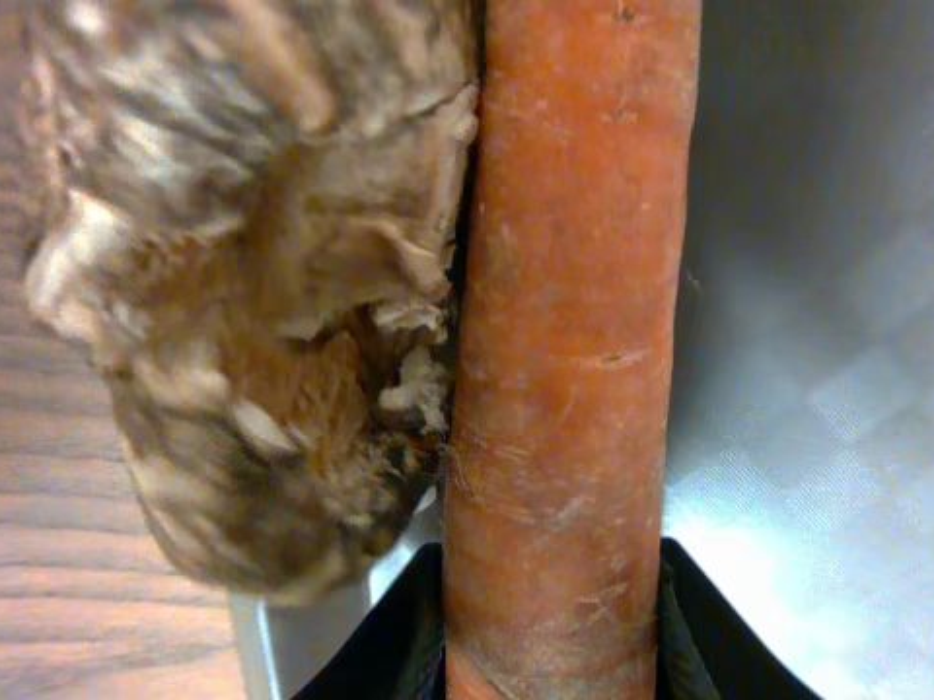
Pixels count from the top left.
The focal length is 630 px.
lateral move to align with the orange carrot-like stick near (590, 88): right 0.5 centimetres
gripper line to the orange carrot-like stick, vertical (wrist cam): up 6.8 centimetres
camera depth of the orange carrot-like stick: 6.3 centimetres
